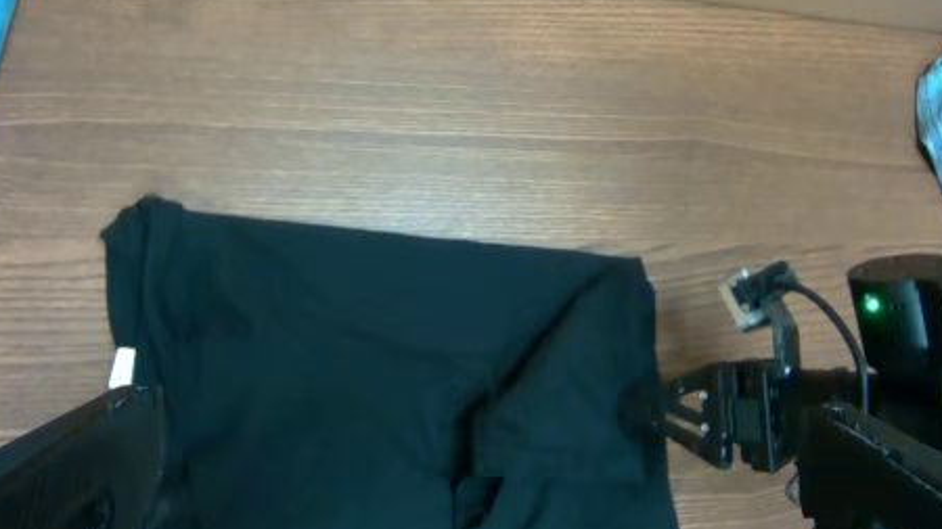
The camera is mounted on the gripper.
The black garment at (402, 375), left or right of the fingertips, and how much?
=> 6.1 centimeters left.
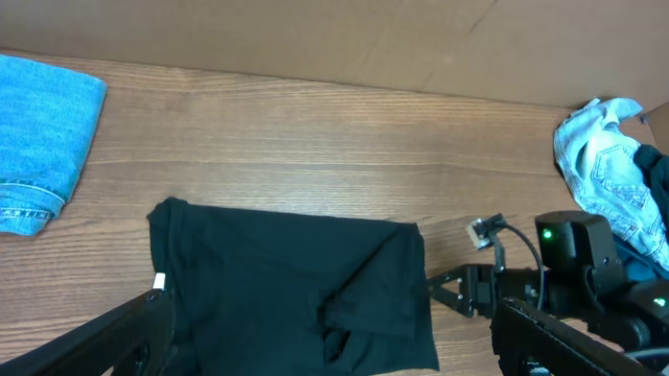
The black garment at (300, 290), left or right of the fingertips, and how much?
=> 5.1 centimeters left.
